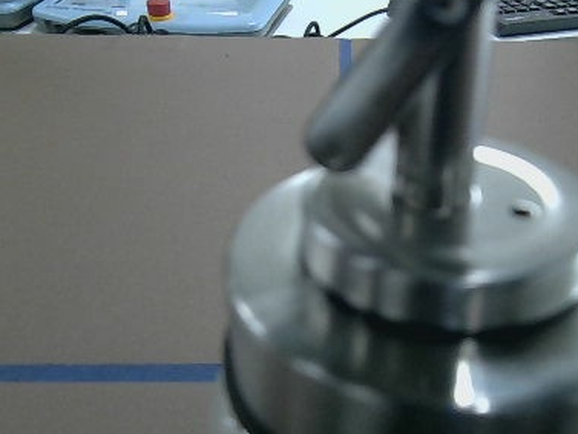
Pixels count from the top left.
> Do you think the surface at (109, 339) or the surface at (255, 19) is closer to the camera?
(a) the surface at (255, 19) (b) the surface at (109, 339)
b
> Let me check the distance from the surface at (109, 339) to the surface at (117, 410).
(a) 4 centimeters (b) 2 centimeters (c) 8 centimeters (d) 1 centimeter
a
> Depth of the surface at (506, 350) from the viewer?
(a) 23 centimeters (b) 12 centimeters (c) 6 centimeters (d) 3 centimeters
b
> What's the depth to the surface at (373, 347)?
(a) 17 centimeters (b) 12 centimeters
b
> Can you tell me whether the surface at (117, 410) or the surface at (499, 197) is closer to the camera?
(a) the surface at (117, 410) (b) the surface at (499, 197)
b
